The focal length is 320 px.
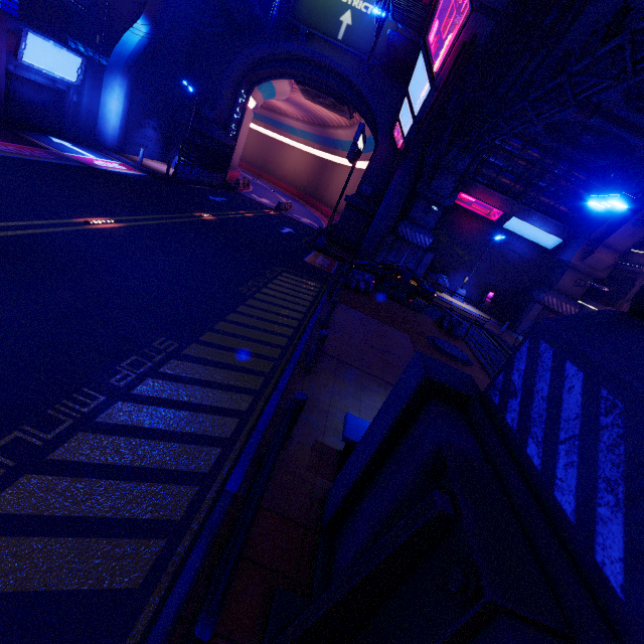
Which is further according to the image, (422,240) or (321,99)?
(321,99)

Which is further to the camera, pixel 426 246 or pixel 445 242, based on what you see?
pixel 445 242

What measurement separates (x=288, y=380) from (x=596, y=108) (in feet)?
63.3

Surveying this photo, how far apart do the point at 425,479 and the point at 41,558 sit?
3.69m

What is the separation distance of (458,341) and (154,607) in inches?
612

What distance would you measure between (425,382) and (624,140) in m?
21.0

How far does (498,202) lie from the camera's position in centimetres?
2547

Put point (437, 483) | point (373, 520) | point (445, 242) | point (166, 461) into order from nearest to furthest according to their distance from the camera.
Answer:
point (437, 483) < point (373, 520) < point (166, 461) < point (445, 242)

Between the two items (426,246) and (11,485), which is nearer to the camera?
(11,485)

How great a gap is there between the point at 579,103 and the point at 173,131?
27481 mm

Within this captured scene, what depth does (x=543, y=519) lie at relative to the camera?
79.4 inches

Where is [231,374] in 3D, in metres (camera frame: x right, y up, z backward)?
(-1.88, -1.10, -6.71)

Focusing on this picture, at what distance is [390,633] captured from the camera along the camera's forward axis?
209 cm

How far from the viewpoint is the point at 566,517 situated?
1948 mm

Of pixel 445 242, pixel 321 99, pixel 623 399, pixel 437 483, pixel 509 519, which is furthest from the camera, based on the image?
pixel 321 99

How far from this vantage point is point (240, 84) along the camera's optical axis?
90.1 feet

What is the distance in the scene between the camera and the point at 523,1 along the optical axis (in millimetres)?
8562

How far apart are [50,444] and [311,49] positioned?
29550mm

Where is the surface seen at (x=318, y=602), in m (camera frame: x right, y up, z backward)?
(-0.03, -2.28, -2.62)

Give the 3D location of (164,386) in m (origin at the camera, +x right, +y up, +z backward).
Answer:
(-2.76, -1.14, -5.65)

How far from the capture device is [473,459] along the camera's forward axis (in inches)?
98.7

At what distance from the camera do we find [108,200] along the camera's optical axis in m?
13.2

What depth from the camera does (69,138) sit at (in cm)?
2088
